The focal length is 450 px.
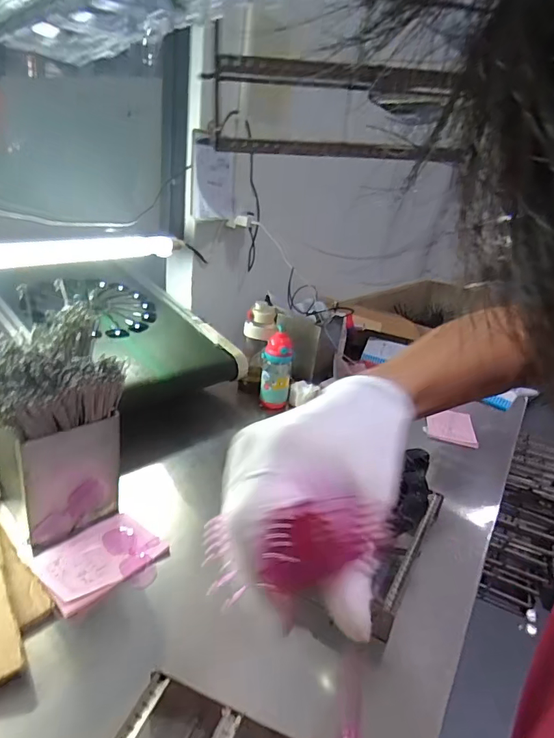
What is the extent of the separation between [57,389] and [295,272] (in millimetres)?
852

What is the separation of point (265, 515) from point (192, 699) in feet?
1.435

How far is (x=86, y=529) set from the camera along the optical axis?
75.5 centimetres

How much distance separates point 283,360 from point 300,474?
0.959m

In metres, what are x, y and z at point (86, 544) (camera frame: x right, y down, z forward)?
(-0.305, 0.280, 0.722)

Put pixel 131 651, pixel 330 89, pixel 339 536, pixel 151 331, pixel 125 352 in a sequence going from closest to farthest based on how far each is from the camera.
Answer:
pixel 339 536 → pixel 330 89 → pixel 131 651 → pixel 125 352 → pixel 151 331

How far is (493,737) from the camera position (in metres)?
1.375

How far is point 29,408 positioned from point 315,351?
899 millimetres

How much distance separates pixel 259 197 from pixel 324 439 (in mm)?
1257

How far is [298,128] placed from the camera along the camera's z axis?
574mm

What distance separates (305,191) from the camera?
141.8 centimetres

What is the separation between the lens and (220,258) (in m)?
1.392

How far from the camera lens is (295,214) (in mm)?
1459

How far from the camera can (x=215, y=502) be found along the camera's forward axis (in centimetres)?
97.1

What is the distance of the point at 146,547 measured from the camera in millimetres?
738

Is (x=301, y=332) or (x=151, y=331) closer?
(x=151, y=331)

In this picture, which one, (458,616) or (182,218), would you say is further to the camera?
(182,218)

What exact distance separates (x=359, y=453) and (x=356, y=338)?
1.359 meters

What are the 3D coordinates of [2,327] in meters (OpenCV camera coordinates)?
(-0.653, -0.100, 1.075)

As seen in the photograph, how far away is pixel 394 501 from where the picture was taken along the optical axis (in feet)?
0.751

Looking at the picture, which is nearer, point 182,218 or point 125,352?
point 125,352

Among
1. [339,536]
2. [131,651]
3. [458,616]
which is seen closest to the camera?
[339,536]

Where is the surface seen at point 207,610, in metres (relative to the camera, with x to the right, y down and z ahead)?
(-0.102, 0.356, 0.663)
